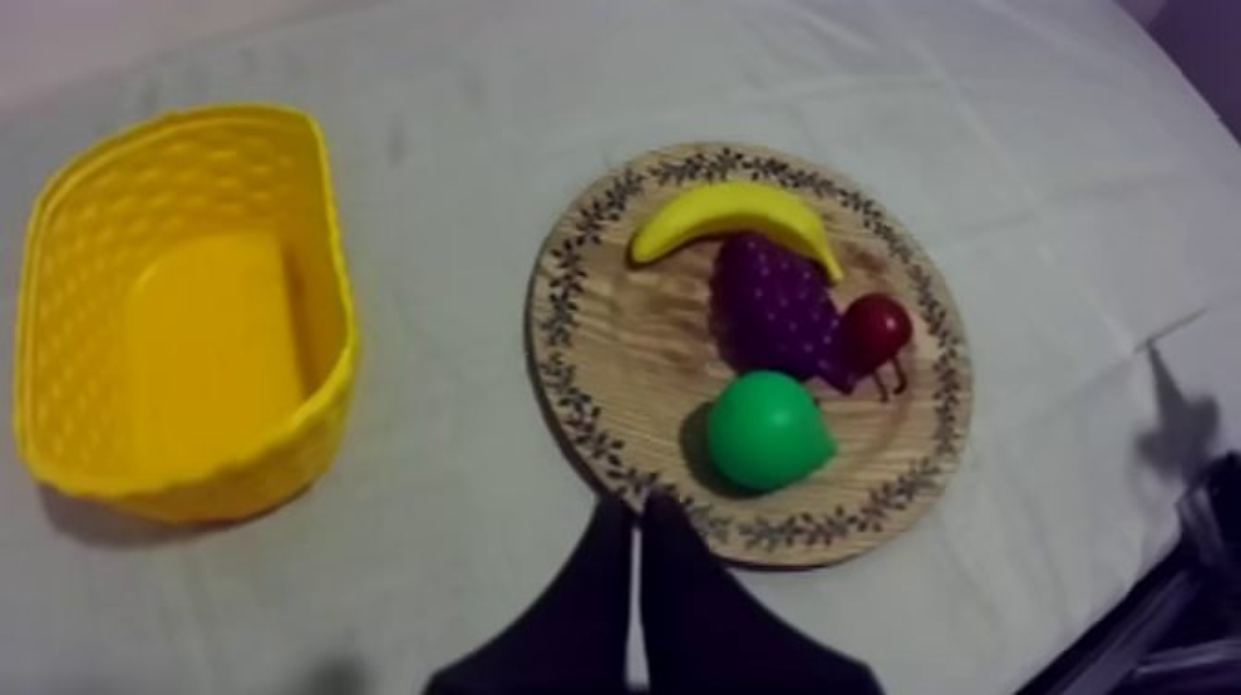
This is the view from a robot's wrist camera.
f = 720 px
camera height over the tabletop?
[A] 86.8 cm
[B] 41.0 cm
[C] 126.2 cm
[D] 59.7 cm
B
